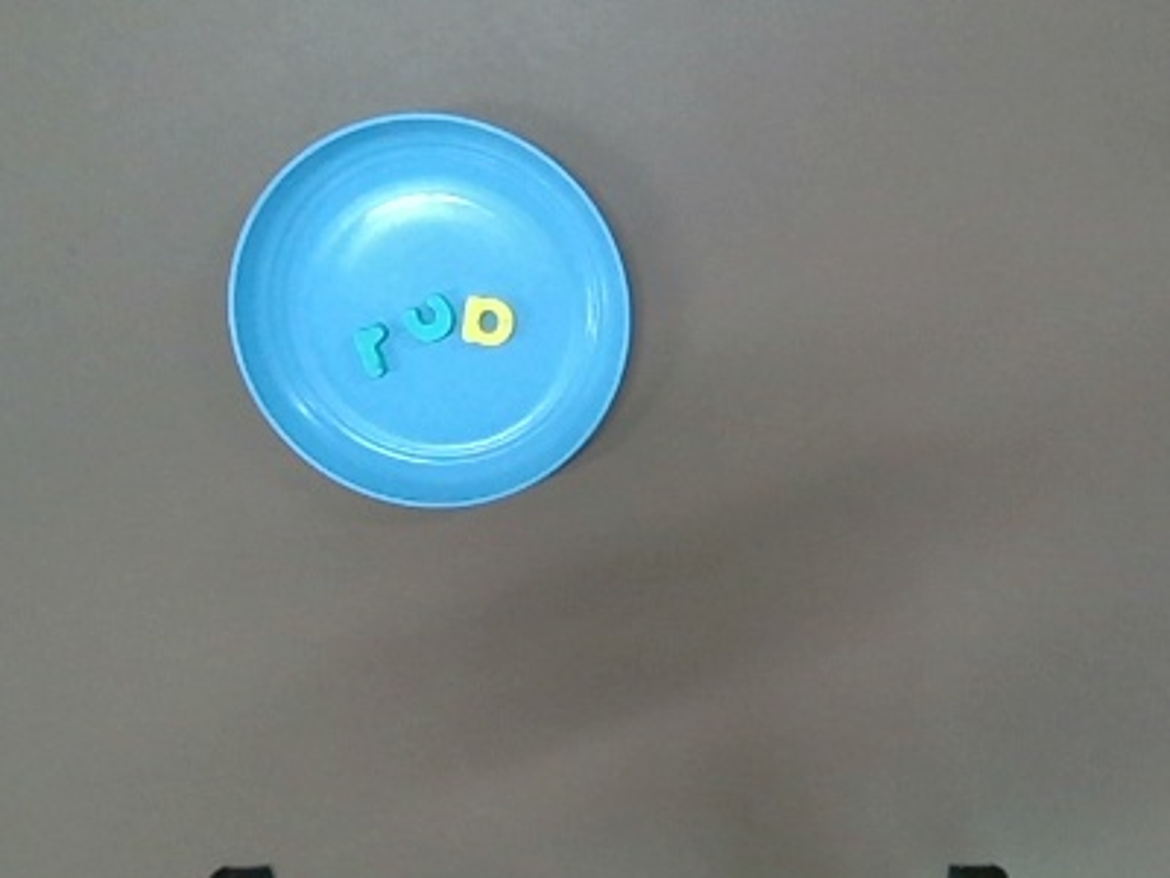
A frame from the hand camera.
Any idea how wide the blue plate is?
0.197 m or so.

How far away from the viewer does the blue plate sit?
0.577 m from the camera.

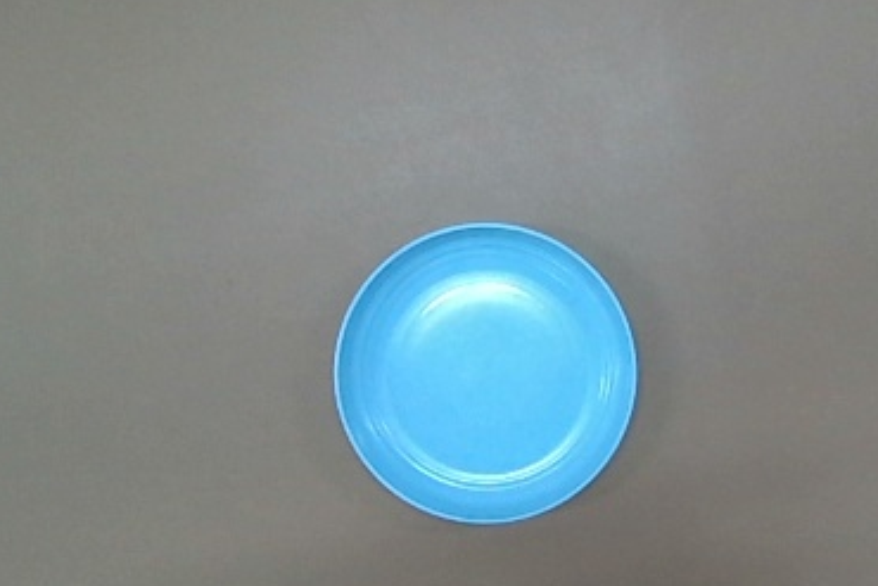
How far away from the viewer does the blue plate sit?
0.619 m from the camera.

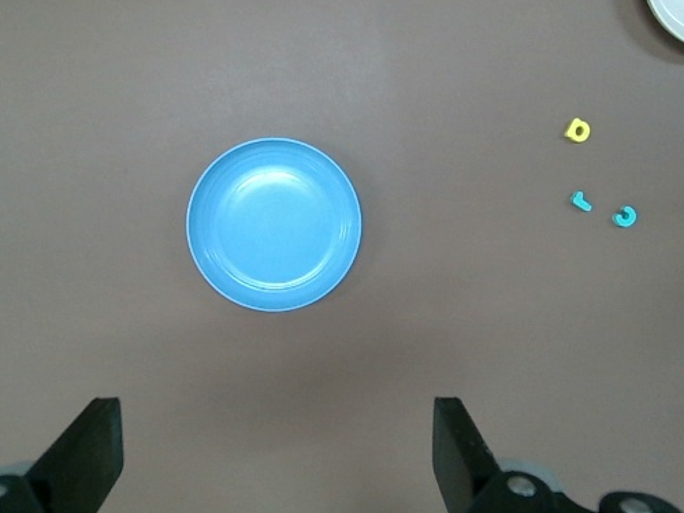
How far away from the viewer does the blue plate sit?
0.617 m from the camera.

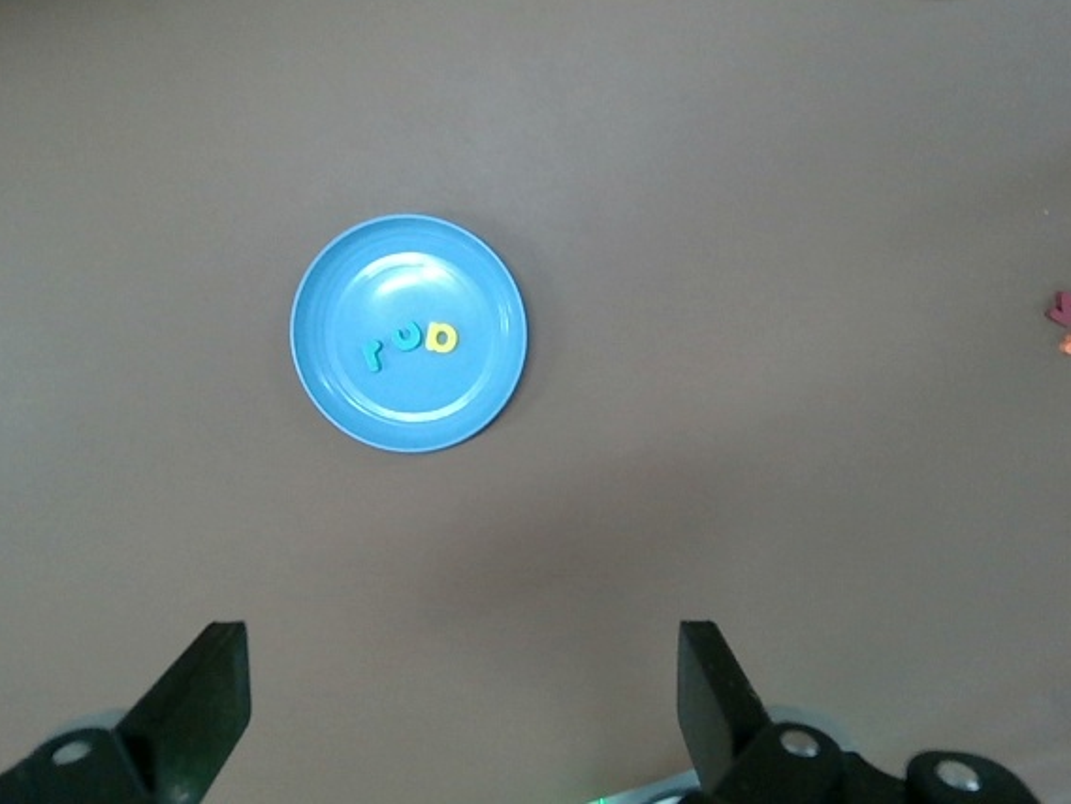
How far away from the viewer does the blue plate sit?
0.622 m from the camera.

